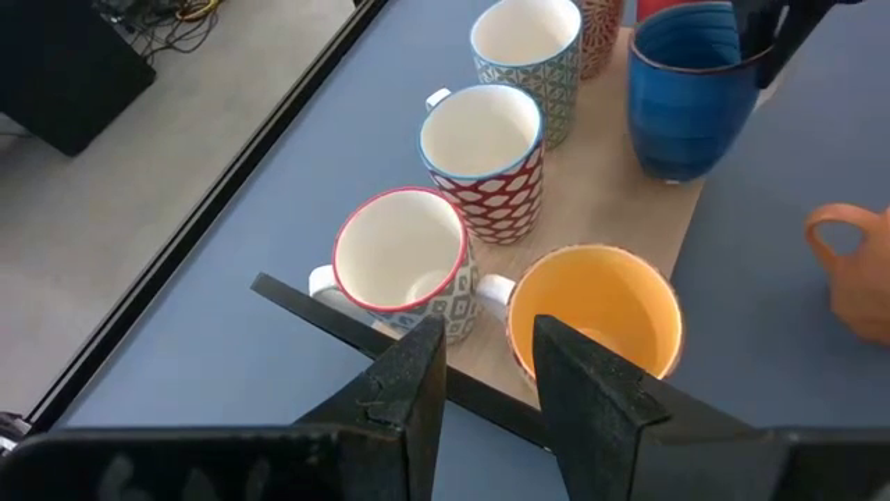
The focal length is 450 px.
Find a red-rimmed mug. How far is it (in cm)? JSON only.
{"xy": [405, 265], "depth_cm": 33.2}
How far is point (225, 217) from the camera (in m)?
0.52
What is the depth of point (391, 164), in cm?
49.6
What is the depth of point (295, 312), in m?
0.24
